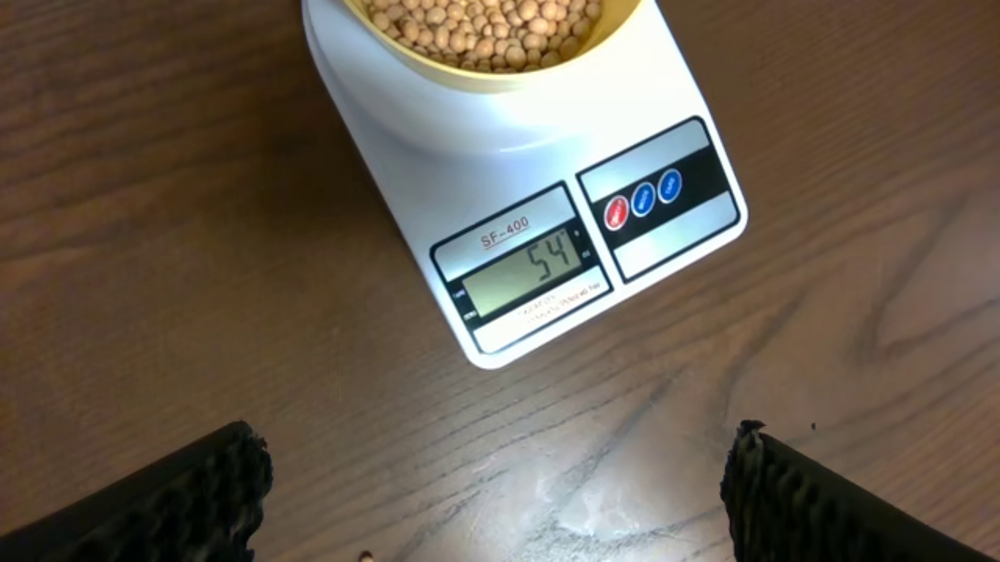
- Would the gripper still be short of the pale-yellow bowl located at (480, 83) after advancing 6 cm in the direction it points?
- yes
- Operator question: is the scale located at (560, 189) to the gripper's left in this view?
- no
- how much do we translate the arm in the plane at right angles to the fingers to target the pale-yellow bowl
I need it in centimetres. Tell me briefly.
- About 1 cm left and 6 cm up.
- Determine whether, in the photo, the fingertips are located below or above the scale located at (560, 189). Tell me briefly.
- In the photo, the fingertips are below the scale located at (560, 189).
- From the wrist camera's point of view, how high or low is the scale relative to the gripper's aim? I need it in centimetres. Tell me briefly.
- Should be 1 cm up.
